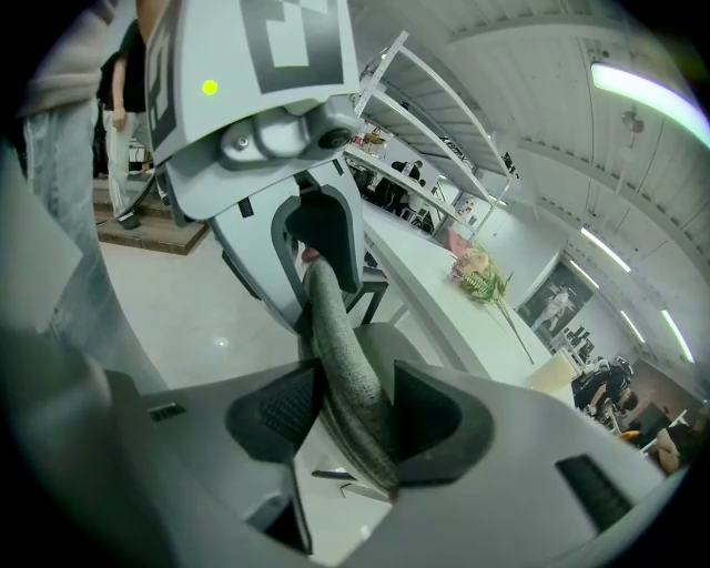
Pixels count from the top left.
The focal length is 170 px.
> Give me the depth of the point at <488, 161>. Answer in m. Leave out the unit.
1.477
> What's the distance to the point at <275, 313> from the camera position, in m? Leave out the unit.
0.094
> Estimate the extra distance from the camera to the point at <239, 362> compared with the point at <327, 255>. Answer in m. Leave out the unit.
0.519
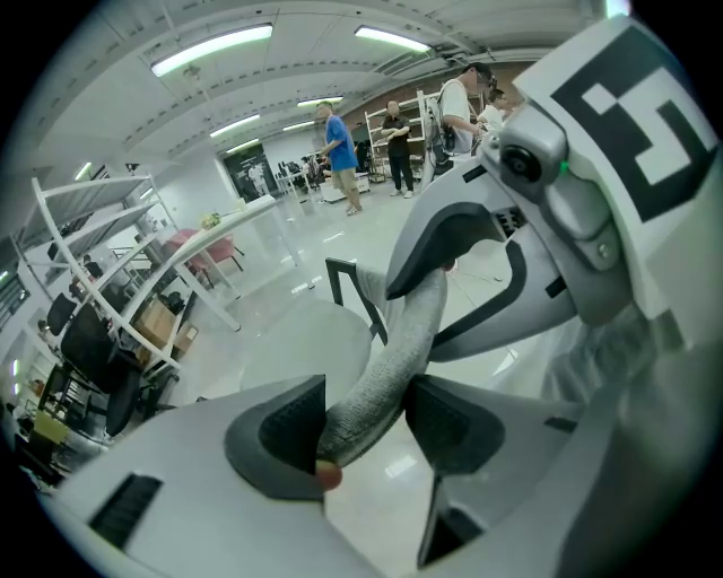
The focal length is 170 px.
> Give me the depth of the point at <311, 238>. Answer in m. Leave out the unit.
2.252
> What's the distance to the point at <270, 237> from the camera position, in m? Leave out the unit.
2.737
> Estimate the extra distance from the camera to the point at <348, 207> compared with the point at <429, 326>. Answer in m. Leave out the unit.
2.746
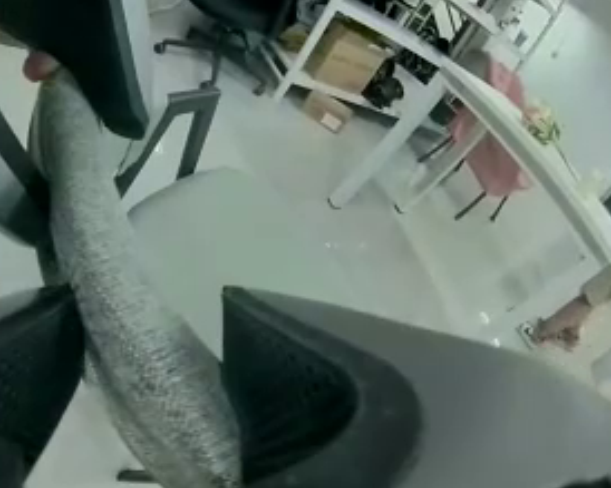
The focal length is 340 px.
> Give me the depth of the point at <288, 166>. Answer in m. Leave out the unit.
1.630
> What's the distance to the point at <431, 10> from the camera position, in m? Leave out the unit.
4.366
> Estimate the extra distance from the camera to the point at <413, 5> compared with the point at <168, 25>. Answer in m. Leave out the unit.
2.567
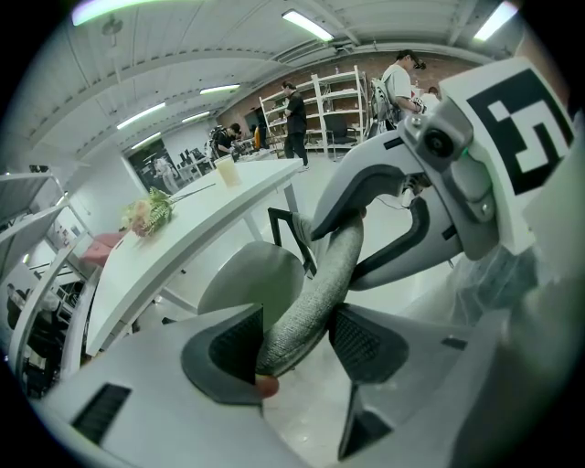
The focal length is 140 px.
> Give me the depth of the point at <394, 138>. Answer in m. Leave out the unit.
0.079
> What's the distance to the point at <314, 236> from the camera position, in m? Leave out the unit.
0.127
> Estimate the extra distance from the camera to the point at <392, 301> compared with the point at <337, 212>. Answer in m. Leave out the unit.
0.616
